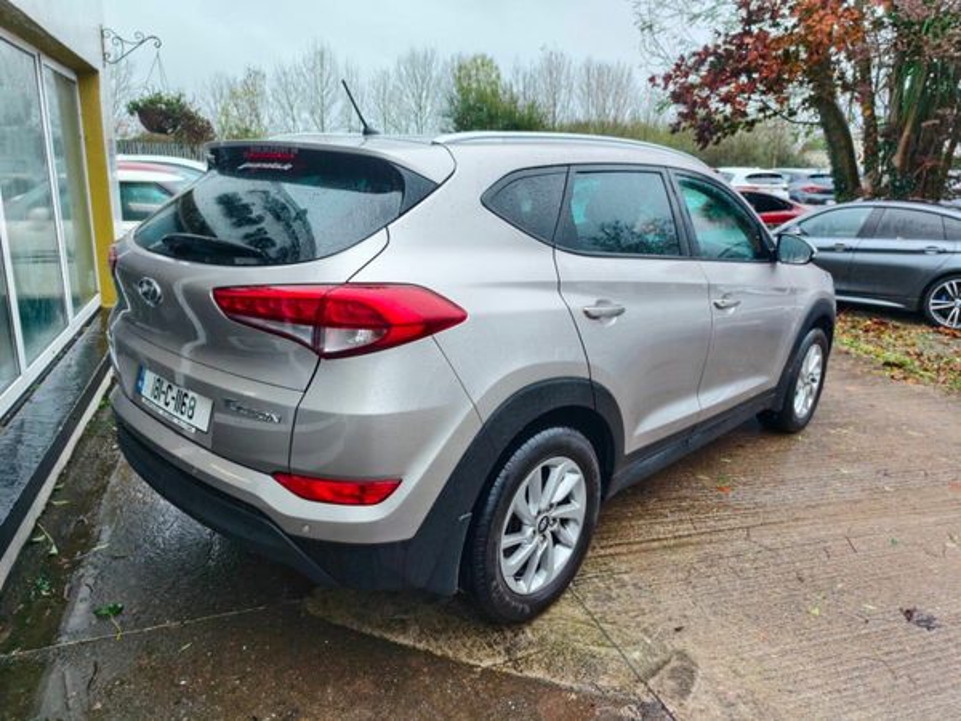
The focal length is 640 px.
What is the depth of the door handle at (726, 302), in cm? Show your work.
Endpoints: (714, 308), (738, 298)
Real size: about 11.0 cm
Size in the image = sqrt((738 - 714)^2 + (308 - 298)^2) = 26 px
Distance from the camera = focal length * real size / size in the image = 640 * 11.0 / 26 = 270.8 cm
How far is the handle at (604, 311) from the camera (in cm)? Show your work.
Endpoints: (583, 310), (625, 310)
Real size: about 13.7 cm
Size in the image = 625 - 583 = 42 px
Distance from the camera = focal length * real size / size in the image = 640 * 13.7 / 42 = 208.8 cm
